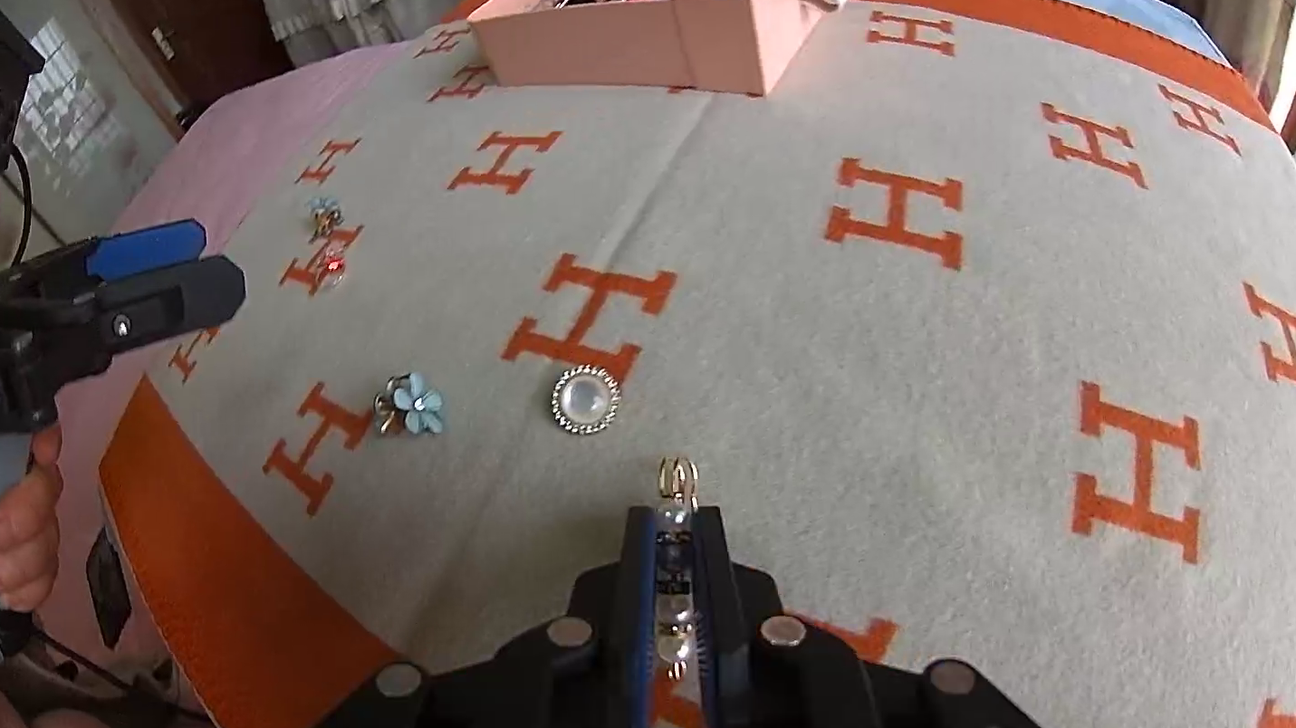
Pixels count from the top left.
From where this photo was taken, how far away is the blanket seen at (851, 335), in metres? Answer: about 0.150 metres
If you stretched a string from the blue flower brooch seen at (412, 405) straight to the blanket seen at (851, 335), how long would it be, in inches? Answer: about 5.2 inches
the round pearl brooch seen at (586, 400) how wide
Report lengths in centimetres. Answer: about 2.0 centimetres
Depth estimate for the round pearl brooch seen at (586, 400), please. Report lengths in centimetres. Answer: about 15.5 centimetres
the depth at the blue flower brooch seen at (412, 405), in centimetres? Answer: about 15.9 centimetres
